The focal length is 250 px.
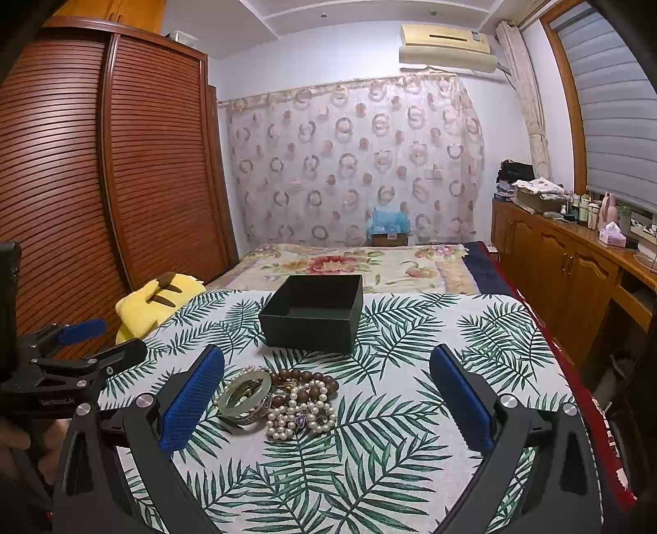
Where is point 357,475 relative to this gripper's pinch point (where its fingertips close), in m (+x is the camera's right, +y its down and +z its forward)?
(0.026, 0.138, 0.042)

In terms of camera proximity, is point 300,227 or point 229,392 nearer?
point 229,392

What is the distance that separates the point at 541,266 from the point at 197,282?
1.838 metres

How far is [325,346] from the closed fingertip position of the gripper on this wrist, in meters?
0.208

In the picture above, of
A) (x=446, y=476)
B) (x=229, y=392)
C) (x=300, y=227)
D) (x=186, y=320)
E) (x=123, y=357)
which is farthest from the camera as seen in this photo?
(x=300, y=227)

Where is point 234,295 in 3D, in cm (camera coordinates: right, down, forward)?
(-19.7, 4.0, 51.5)

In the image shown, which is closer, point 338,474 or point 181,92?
point 338,474

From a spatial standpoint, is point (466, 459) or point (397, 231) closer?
point (466, 459)

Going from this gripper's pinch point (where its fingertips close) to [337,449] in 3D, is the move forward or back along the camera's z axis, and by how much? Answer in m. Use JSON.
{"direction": "forward", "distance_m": 0.071}

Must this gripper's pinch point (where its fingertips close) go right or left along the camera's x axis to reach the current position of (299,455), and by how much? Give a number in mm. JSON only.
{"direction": "left", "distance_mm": 27}

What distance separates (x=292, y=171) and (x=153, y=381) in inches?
84.28

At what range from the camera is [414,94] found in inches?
64.33

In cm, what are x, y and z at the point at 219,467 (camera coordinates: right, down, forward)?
(-10.6, 18.8, 18.0)

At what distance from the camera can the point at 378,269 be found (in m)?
1.275

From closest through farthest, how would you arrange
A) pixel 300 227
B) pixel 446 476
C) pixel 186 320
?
pixel 446 476 → pixel 186 320 → pixel 300 227

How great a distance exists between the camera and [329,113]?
1.852 m

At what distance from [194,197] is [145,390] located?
1.167 metres

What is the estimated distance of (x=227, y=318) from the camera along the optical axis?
438mm

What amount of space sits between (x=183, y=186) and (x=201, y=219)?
0.226 m

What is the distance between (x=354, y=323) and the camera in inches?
13.37

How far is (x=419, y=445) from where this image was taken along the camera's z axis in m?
0.188

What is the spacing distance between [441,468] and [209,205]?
4.948 feet

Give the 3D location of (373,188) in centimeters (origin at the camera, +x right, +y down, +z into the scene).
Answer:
(40.6, -76.8, 207.1)

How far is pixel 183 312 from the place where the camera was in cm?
47.5

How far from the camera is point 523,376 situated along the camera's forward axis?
0.733 ft

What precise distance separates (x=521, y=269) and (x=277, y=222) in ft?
6.994

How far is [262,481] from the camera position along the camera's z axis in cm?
17.0
